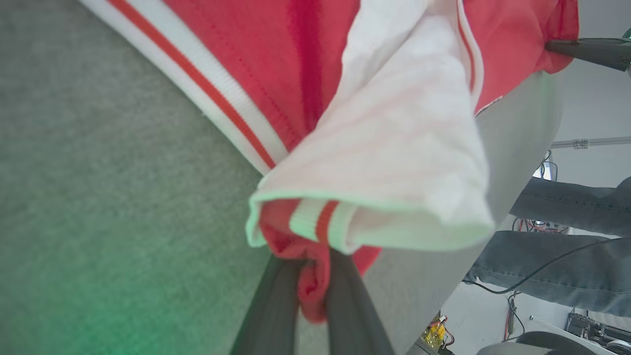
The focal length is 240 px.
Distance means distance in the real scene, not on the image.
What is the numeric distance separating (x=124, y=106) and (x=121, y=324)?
0.07 meters

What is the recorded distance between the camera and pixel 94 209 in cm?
7.2

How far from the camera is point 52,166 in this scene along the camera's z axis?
0.07 meters

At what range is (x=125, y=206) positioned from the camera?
7.6 centimetres

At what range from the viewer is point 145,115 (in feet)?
0.25

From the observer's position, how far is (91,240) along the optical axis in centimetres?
7.2

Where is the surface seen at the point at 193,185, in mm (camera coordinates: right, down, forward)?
(-43, 5, 85)

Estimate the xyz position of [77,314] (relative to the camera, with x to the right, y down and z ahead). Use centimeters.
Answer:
(-7.4, 4.5, 7.1)

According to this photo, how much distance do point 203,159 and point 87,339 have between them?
2.68 inches

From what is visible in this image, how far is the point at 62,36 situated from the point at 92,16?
0.01 meters

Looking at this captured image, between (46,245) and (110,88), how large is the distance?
5.1cm

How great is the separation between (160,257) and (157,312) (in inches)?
0.78

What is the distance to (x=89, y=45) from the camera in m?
0.07

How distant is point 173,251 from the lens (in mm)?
83

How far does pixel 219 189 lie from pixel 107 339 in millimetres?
61

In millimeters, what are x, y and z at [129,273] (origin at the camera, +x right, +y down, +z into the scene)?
(-61, 34, 77)

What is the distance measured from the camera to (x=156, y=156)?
0.08 meters

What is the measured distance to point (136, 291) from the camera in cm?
7.8
